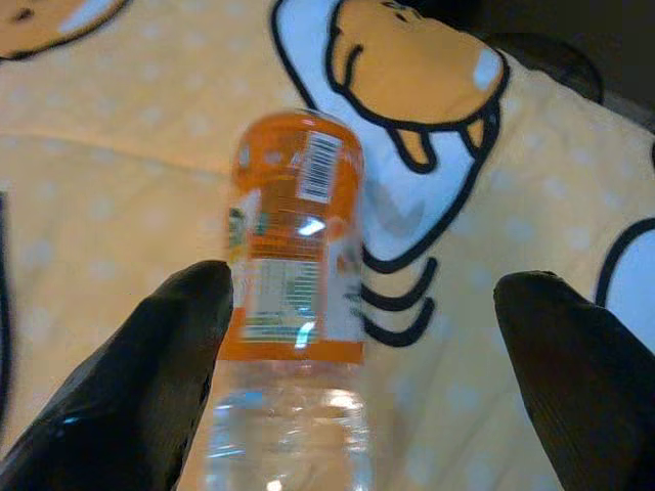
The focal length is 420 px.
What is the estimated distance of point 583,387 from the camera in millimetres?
69

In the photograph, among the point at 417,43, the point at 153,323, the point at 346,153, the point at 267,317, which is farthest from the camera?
the point at 417,43

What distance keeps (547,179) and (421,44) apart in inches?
4.31

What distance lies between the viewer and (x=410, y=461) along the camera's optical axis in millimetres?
159

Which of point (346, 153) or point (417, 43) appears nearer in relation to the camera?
point (346, 153)

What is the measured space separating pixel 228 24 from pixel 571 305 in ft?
0.787

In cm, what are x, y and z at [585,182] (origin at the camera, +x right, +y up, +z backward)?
(13.0, 3.2, -21.1)

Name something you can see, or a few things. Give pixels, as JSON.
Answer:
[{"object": "clear plastic bottle", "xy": [296, 307]}]

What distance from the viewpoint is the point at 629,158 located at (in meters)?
0.228

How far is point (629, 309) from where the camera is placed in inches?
7.41

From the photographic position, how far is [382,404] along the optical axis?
0.536 ft

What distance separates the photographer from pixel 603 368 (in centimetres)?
6.5

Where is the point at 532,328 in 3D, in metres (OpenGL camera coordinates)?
(0.042, -0.017, -0.086)

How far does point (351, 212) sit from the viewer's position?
18.4cm

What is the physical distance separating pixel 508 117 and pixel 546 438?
0.188 m

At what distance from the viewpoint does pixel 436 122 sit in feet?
0.715

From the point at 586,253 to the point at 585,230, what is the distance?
0.038ft

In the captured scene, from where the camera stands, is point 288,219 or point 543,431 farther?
point 288,219
